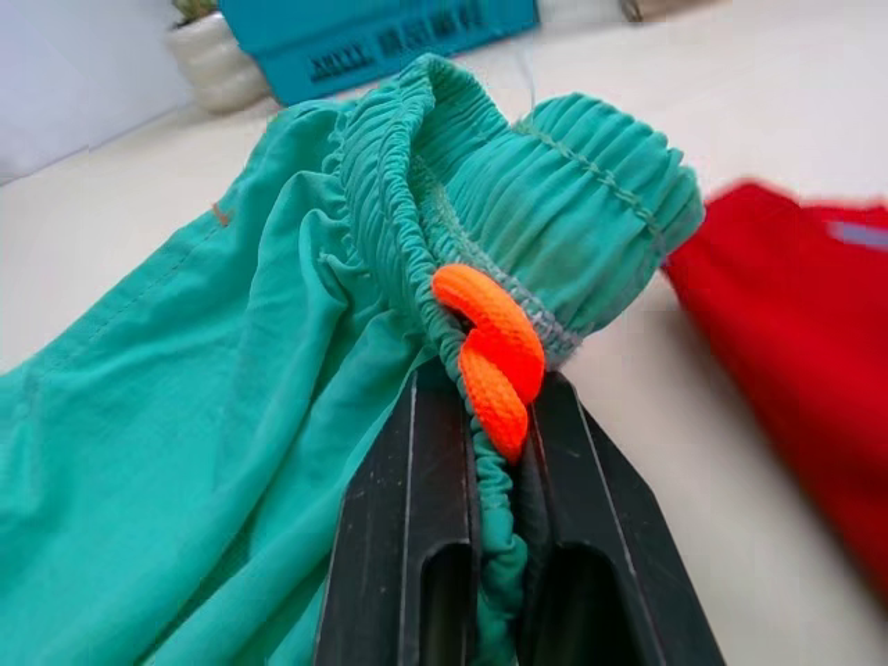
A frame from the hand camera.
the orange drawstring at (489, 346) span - 2.4 cm.
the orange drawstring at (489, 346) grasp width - 1.1 cm.
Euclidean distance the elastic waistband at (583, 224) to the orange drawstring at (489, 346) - 2.3 cm.
